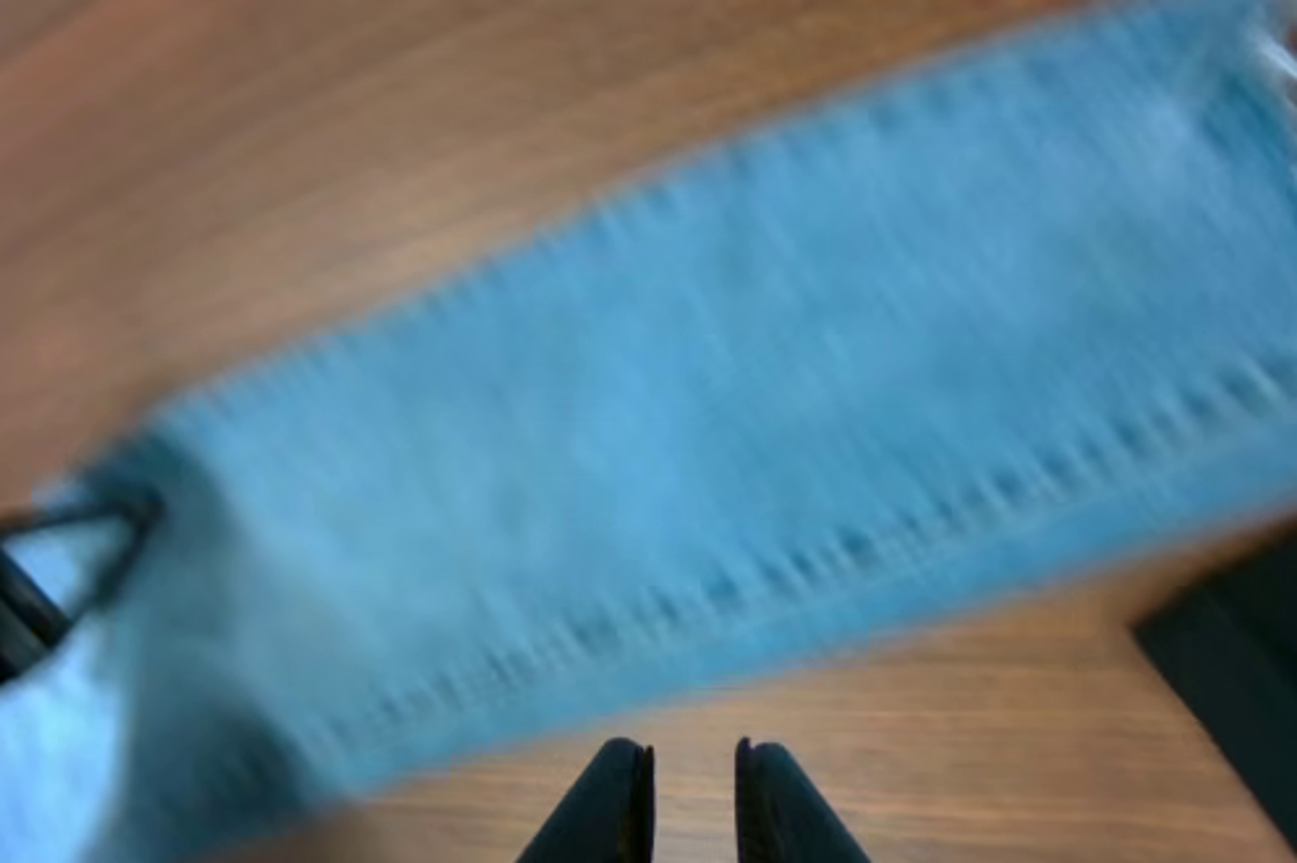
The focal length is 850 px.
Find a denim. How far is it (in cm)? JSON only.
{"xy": [966, 341], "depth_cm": 23.7}
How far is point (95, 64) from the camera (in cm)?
40.5
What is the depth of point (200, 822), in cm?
39.6
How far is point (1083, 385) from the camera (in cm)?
22.4
